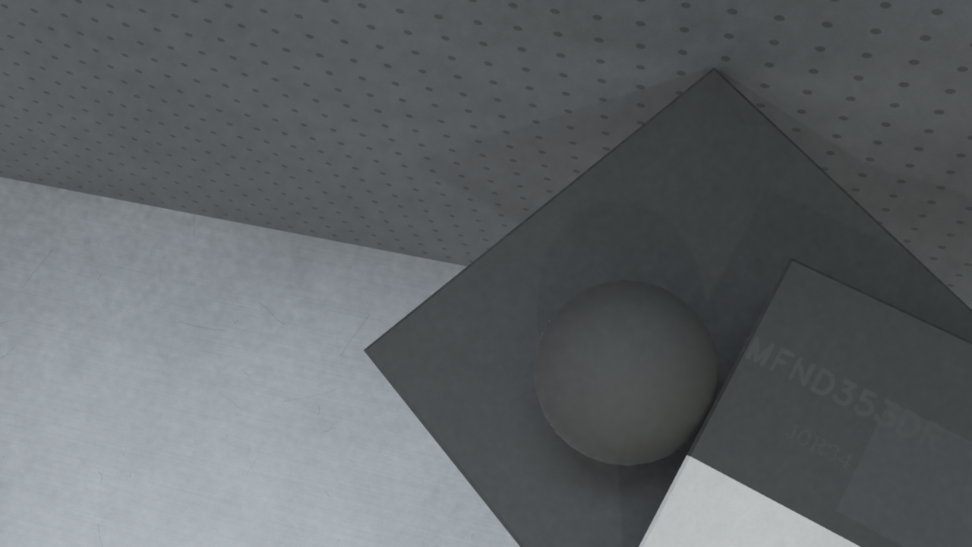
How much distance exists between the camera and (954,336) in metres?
0.226

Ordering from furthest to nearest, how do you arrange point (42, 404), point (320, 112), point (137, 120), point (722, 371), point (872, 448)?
point (42, 404) > point (137, 120) > point (320, 112) > point (722, 371) > point (872, 448)

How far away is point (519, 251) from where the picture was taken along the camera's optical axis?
0.274 meters

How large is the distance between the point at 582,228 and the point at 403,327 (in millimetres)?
50

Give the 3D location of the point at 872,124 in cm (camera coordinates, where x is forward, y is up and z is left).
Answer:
(29.4, 4.0, -10.2)

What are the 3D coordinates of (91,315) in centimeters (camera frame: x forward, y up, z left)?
(51.9, -2.0, 18.5)

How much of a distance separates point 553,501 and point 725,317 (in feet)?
0.194

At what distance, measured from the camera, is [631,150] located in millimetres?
279

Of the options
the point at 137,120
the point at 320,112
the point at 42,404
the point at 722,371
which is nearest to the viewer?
the point at 722,371

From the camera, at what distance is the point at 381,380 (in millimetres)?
490

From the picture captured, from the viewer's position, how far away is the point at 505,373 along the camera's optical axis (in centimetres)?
26.5

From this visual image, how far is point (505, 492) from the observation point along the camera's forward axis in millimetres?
256

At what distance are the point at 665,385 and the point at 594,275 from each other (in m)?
0.054

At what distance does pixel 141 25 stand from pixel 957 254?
27.0cm

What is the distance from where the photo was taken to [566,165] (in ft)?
1.207

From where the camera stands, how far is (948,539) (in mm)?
214

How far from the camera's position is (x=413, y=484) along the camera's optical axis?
473 mm

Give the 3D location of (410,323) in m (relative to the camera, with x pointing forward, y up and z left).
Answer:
(0.272, -0.012, 0.019)

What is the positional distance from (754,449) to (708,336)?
0.082 ft

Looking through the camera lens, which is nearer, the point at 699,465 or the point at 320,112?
the point at 699,465

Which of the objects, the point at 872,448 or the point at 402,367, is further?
the point at 402,367

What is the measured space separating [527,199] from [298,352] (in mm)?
150

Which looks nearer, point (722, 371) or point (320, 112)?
point (722, 371)
